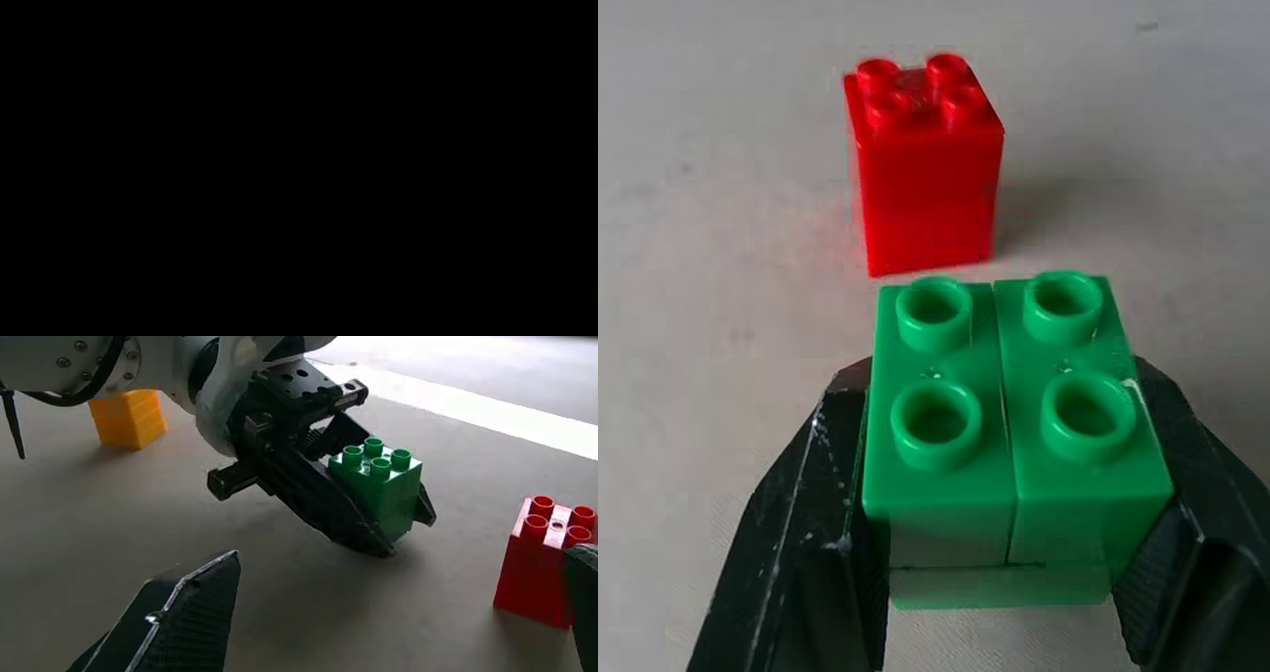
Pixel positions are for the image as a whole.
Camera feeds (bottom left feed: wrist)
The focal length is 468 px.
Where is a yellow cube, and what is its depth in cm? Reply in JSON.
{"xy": [127, 417], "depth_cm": 30.0}
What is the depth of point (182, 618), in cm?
7.2
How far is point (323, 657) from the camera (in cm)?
17.1
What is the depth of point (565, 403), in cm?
39.0
